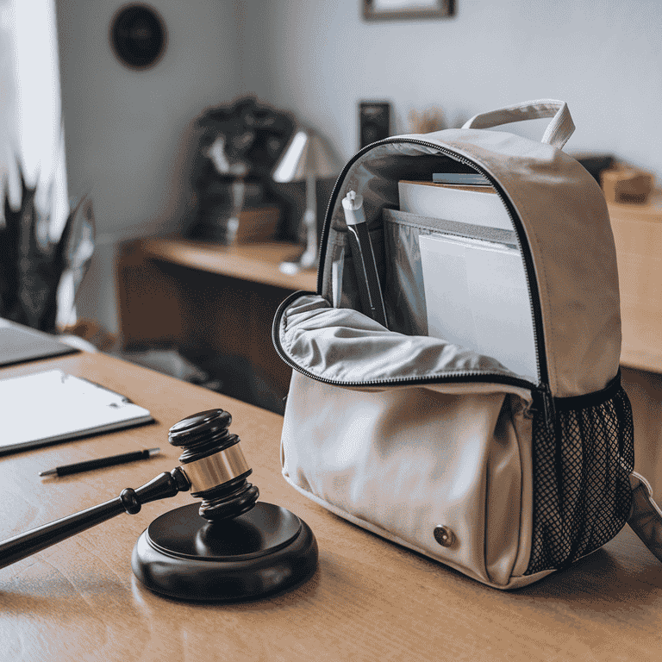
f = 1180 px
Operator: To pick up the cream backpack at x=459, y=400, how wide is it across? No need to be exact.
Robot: About 23 cm
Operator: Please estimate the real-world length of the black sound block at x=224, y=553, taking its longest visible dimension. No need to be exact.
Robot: About 13 cm
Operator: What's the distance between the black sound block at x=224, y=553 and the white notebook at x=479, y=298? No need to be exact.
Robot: About 27 cm
